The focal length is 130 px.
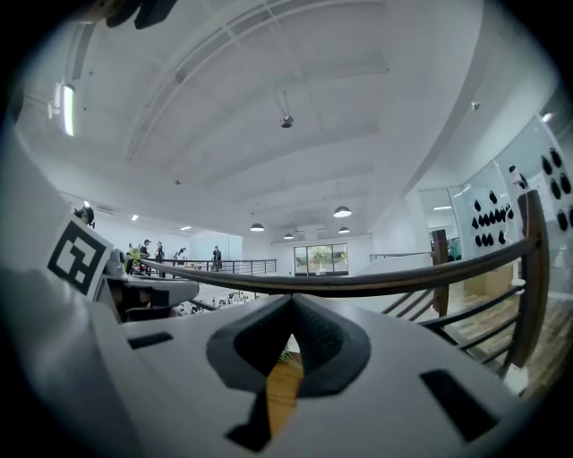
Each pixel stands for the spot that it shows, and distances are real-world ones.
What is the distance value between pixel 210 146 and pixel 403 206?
4.766 m

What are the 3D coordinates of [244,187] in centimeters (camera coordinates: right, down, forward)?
(-159.1, -138.8, 434.7)

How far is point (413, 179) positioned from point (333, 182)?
2550 millimetres

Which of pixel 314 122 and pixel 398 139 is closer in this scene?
pixel 398 139

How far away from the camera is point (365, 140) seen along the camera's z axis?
105.00 inches

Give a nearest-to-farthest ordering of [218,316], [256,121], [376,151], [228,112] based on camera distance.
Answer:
1. [218,316]
2. [228,112]
3. [256,121]
4. [376,151]

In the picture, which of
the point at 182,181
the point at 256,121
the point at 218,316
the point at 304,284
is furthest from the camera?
the point at 182,181

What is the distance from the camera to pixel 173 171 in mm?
3079

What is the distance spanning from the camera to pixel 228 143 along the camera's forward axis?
2655mm

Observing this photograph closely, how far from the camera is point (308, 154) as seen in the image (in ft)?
10.404

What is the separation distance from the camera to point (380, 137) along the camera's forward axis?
91.91 inches

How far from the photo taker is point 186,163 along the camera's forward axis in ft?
9.645

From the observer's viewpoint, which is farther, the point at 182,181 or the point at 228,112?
the point at 182,181

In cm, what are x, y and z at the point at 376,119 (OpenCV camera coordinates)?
(179.6, -230.1, 209.7)

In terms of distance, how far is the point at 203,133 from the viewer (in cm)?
225.4

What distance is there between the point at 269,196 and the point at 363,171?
3229mm

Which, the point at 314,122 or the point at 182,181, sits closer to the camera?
the point at 314,122

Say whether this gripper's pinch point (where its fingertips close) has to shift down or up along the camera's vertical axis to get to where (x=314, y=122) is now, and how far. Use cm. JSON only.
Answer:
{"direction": "up", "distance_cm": 222.1}

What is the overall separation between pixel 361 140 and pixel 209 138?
350.7 cm

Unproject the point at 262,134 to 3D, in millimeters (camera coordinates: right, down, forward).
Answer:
(-626, -2036, 2552)

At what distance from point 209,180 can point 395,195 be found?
5.178 metres

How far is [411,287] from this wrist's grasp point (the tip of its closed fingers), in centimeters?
53.8

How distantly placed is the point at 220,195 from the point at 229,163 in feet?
5.754

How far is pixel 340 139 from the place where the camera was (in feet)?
8.866

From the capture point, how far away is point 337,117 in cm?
218.7

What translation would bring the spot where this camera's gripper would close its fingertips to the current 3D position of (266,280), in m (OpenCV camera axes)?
(-0.108, 0.187, 0.479)

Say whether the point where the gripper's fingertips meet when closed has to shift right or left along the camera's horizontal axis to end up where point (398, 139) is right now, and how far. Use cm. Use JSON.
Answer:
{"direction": "right", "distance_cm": 189.0}
